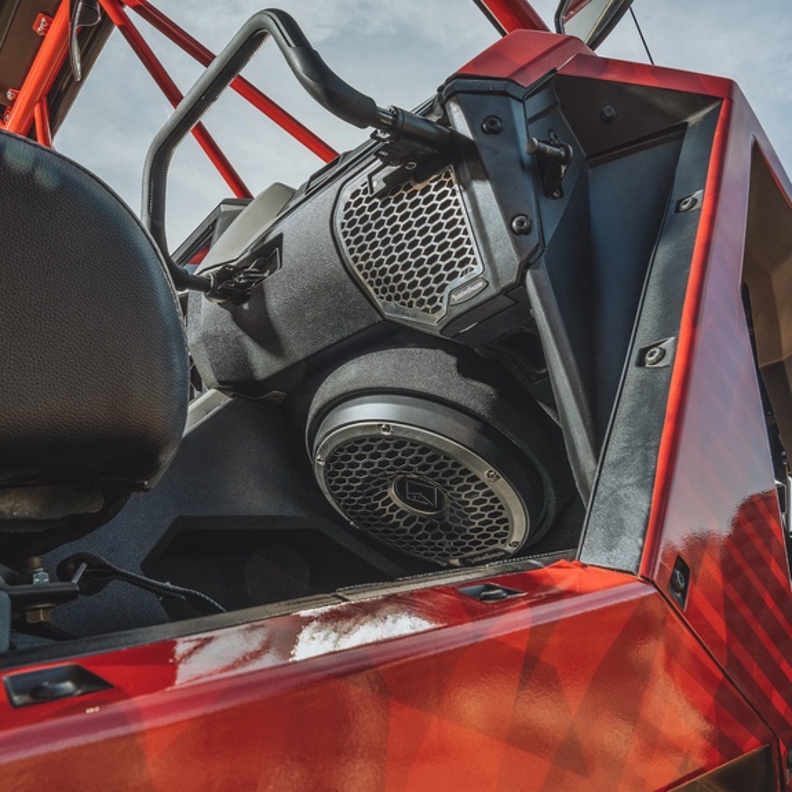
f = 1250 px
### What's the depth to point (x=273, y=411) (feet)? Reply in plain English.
Approximately 5.7 feet.

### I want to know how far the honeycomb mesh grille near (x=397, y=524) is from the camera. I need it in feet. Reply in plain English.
Somewhere near 5.1 feet.

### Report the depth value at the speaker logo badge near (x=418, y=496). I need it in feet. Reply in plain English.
It's roughly 5.0 feet from the lens.

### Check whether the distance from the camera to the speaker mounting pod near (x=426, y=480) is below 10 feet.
yep

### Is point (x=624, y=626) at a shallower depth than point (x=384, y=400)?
yep

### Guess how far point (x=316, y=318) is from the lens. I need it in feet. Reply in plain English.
5.1 feet.

